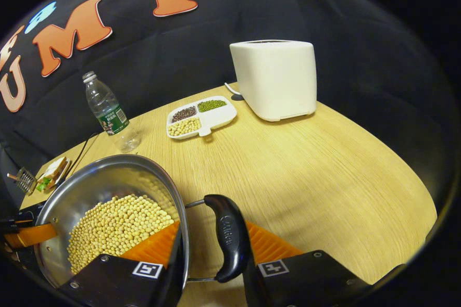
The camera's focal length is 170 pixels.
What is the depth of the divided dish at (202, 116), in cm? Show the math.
Actual size ≈ 15.3 cm
Edge pixels: (166, 129), (235, 107)
Size in the image = sqrt((235 - 166)^2 + (129 - 107)^2) = 72 px
Depth = focal length * actual size / size in the image = 170 * 15.3 / 72 = 36.1 cm
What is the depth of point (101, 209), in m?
0.207
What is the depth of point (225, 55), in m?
0.509
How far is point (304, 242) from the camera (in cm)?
11.5
